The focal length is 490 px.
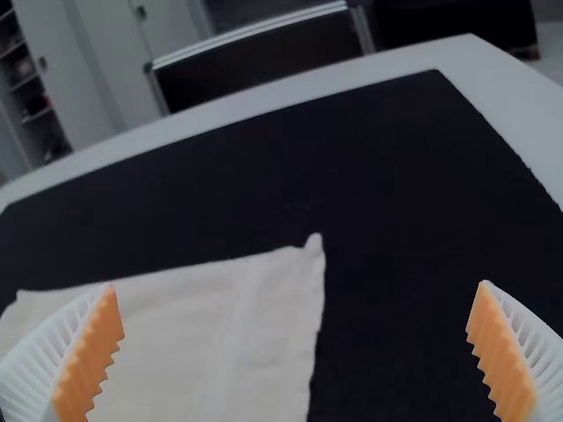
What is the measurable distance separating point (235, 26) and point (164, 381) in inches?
148.42

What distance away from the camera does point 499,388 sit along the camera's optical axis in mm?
100

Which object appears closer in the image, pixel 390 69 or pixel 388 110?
pixel 388 110

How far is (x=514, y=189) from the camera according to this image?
396mm

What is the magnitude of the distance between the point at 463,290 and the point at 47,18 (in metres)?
3.914

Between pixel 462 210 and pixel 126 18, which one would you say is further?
pixel 126 18

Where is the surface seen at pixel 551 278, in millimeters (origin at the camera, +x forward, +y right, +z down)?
(300, 189, 42)

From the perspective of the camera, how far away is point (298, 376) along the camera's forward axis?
33.8 centimetres

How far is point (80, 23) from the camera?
329.2 cm

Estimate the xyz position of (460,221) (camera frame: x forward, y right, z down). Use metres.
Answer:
(0.400, 0.149, 0.002)

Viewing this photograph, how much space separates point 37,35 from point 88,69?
0.597m

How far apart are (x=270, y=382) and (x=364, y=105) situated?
0.480 metres

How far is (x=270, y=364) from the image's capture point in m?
0.360

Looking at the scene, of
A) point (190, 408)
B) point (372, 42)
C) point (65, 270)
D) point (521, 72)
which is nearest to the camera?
point (190, 408)

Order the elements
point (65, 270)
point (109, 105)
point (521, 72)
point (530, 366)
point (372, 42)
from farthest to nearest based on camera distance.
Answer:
1. point (109, 105)
2. point (372, 42)
3. point (65, 270)
4. point (521, 72)
5. point (530, 366)

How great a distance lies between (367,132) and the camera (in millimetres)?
623

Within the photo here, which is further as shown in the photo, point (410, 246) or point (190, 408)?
point (410, 246)

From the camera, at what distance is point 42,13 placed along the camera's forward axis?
313.2 cm

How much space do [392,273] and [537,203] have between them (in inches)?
5.59

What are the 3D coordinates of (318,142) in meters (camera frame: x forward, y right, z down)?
(0.661, 0.042, -0.105)

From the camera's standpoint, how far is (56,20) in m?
3.254

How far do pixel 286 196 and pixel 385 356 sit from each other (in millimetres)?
291

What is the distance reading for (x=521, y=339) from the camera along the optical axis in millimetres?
100
